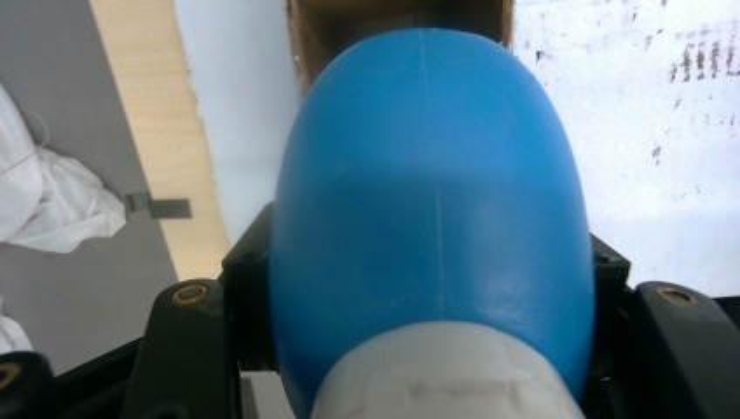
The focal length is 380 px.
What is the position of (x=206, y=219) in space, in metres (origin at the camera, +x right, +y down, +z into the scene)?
(-0.167, 0.011, 0.391)

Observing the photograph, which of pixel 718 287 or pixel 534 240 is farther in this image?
pixel 718 287

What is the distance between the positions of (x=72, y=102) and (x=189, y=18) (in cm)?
94.5

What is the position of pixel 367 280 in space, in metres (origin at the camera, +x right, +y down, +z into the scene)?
(0.000, 0.012, 0.062)

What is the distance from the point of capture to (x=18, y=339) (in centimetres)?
118.7

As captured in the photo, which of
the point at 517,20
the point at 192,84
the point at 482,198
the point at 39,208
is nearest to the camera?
the point at 482,198

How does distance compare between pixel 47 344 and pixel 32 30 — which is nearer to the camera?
pixel 32 30

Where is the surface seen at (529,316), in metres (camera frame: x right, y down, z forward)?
(0.026, 0.018, 0.062)

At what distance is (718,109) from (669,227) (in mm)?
113

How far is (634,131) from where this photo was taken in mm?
335

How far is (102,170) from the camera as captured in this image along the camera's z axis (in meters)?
1.064

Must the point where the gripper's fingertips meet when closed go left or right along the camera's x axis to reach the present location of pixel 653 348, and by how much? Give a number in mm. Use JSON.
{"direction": "right", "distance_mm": 37}

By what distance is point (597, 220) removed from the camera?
0.364m

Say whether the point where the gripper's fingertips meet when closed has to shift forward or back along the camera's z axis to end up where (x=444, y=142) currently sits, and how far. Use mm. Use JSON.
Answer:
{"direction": "back", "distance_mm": 46}

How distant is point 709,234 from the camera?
1.201 feet

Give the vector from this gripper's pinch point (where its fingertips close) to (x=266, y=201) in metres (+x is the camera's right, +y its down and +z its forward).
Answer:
(-0.110, -0.014, 0.256)

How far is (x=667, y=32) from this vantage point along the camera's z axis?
308mm

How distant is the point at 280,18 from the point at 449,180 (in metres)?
0.308

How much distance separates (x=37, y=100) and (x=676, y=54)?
1345mm

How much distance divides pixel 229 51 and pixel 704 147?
0.432 m

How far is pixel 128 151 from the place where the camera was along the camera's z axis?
3.425ft

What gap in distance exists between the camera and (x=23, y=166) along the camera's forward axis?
38.93 inches

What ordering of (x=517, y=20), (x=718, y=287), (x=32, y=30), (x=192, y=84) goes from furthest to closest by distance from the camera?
1. (x=32, y=30)
2. (x=718, y=287)
3. (x=192, y=84)
4. (x=517, y=20)

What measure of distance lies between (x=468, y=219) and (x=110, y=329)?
1.475 metres

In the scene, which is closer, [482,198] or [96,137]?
[482,198]

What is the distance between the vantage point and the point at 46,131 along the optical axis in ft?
3.383

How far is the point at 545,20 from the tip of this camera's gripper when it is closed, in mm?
287
